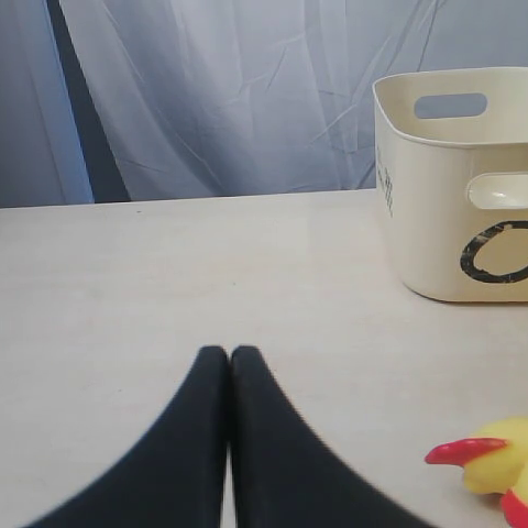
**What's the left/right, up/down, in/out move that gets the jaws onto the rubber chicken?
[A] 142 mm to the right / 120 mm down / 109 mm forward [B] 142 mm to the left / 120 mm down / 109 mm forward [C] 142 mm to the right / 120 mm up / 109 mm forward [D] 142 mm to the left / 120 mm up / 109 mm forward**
[A] 142 mm to the right / 120 mm down / 109 mm forward

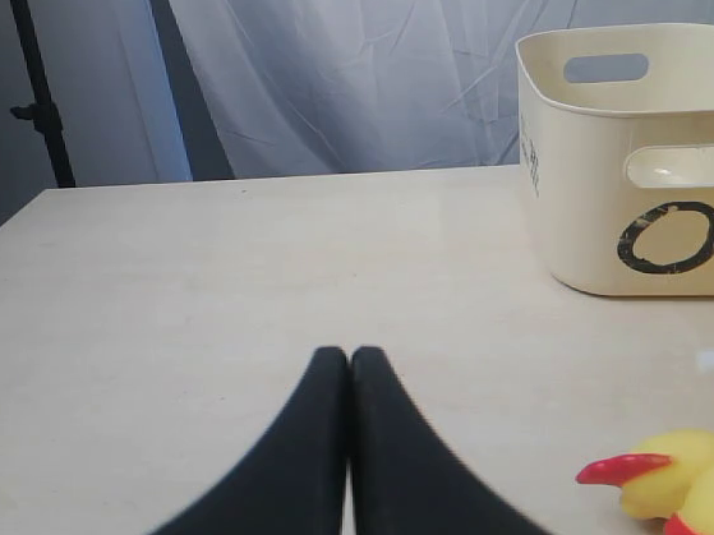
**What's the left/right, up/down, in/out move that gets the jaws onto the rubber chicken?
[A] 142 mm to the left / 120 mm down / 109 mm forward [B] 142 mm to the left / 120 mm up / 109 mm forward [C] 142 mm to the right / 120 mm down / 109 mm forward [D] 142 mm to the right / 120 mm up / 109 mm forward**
[C] 142 mm to the right / 120 mm down / 109 mm forward

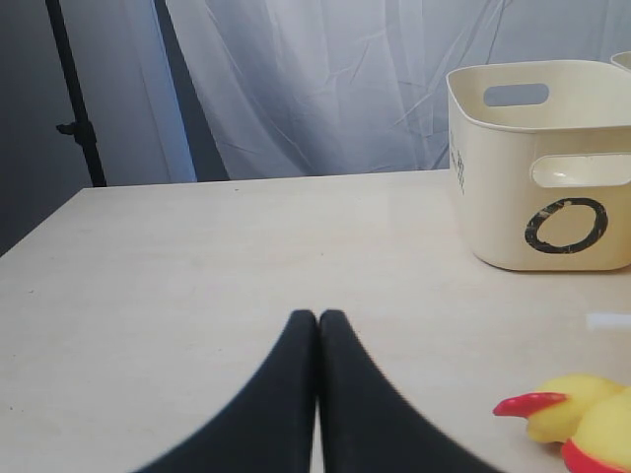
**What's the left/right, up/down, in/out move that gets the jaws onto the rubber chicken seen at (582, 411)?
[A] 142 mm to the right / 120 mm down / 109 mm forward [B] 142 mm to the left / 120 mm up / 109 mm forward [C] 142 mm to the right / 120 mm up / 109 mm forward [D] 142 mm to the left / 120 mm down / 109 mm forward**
[A] 142 mm to the right / 120 mm down / 109 mm forward

